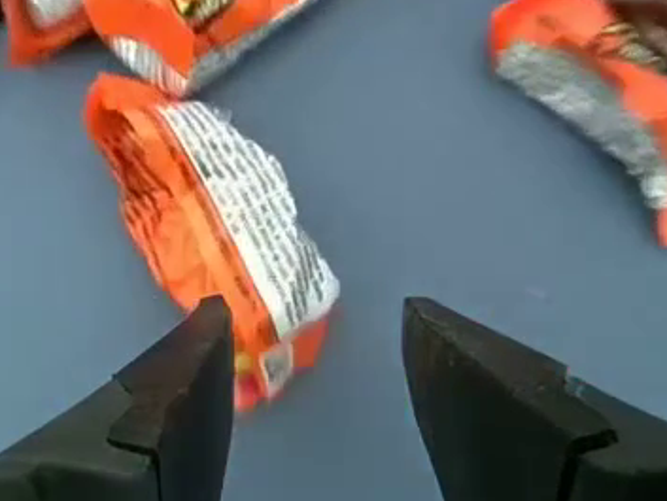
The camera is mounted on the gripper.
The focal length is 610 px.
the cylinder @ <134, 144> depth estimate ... Not in this picture.
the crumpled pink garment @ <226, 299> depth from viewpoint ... Not in frame.
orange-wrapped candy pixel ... <214, 242>
